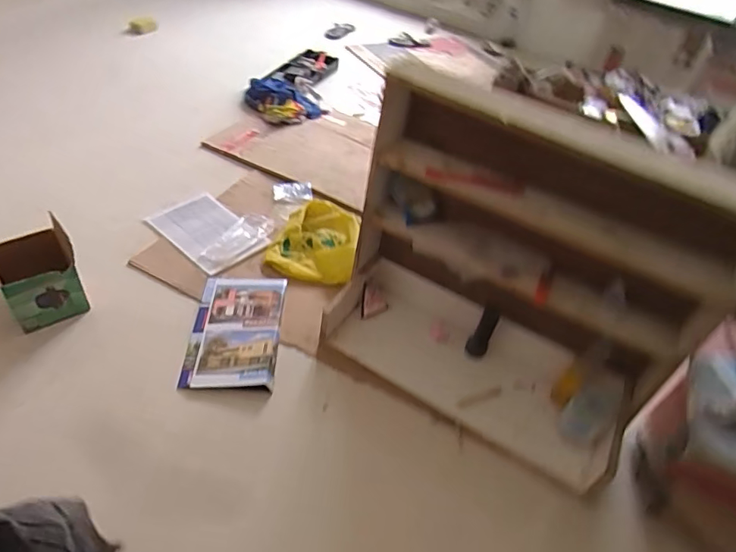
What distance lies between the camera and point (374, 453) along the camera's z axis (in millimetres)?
1004

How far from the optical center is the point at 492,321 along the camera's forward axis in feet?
3.751

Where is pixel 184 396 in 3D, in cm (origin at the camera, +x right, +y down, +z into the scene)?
(-38.8, 25.4, 102.0)

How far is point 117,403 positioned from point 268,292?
1.353 ft

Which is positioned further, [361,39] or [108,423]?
[361,39]

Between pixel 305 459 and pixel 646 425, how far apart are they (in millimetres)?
715

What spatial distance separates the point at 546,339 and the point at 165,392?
83.4cm

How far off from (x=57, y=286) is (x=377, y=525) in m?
0.832

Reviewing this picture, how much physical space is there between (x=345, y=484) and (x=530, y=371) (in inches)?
19.88

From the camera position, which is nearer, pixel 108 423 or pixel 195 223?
pixel 108 423

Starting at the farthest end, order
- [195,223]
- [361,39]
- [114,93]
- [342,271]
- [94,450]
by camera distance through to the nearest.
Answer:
[361,39]
[114,93]
[195,223]
[342,271]
[94,450]

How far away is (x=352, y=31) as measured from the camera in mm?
2529

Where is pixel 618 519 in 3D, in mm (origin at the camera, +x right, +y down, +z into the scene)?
(467, 453, 902)

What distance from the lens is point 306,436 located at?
3.341ft

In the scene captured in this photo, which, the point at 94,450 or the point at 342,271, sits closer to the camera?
the point at 94,450

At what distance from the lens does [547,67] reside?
1.838m

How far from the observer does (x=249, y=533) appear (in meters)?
0.919

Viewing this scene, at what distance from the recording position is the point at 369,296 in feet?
3.941

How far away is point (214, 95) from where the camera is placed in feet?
6.454

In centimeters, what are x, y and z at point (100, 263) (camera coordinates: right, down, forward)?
(-68.3, -3.2, 123.1)

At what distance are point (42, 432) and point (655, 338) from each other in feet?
3.819

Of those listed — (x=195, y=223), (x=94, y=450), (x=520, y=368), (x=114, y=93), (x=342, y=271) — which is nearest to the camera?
(x=94, y=450)

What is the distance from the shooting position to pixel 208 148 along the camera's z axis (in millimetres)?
1670
